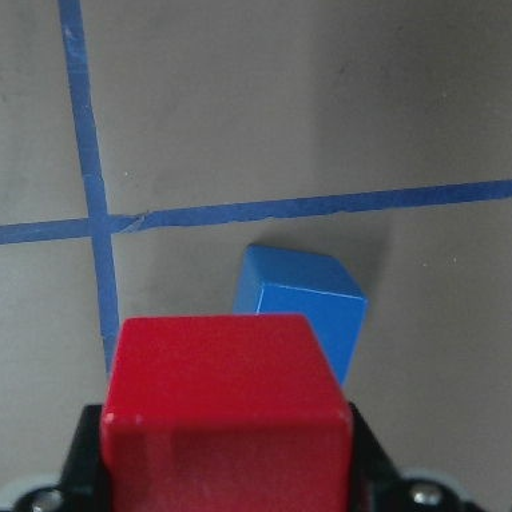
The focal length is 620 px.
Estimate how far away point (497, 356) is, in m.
0.34
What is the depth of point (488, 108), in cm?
29.9
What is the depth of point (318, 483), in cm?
12.3
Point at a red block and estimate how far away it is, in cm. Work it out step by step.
Location: (226, 429)
Endpoints: (102, 424), (350, 424)
Span in pixels = 350 − 102 = 248 px
True span ≈ 4.9 cm
Distance from the camera = focal length × true span / span in pixels = 620 × 4.9 / 248 = 12.2 cm
